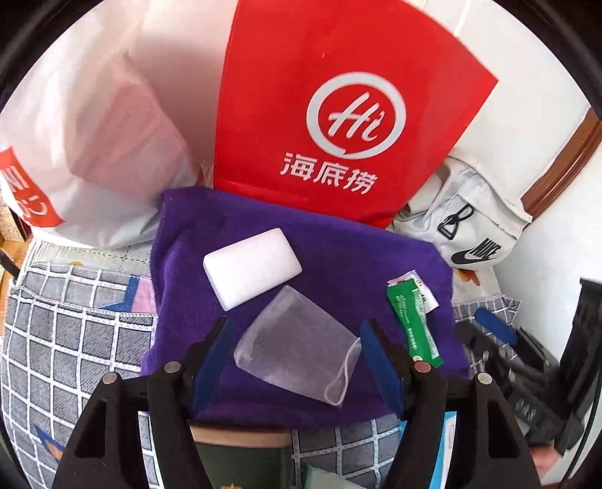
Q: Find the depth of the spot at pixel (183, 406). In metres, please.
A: ~0.058 m.
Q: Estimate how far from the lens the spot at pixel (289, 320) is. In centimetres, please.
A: ~21.3 cm.
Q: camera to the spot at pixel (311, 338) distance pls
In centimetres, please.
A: ~21.2 cm.
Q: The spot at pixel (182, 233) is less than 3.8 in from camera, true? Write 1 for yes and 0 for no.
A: 0
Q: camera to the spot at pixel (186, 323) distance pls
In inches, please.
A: ~6.6 in.
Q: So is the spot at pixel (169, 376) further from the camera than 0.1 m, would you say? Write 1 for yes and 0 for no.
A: 0
